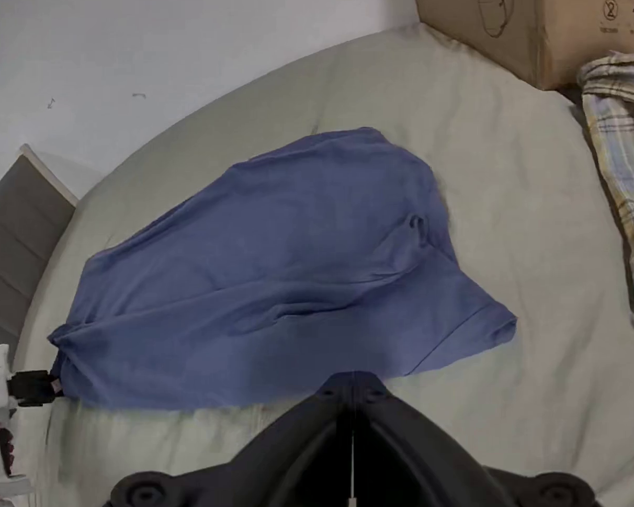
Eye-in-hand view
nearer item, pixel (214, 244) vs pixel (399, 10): Pixel (214, 244)
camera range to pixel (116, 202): 27 inches
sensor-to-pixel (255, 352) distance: 10 inches
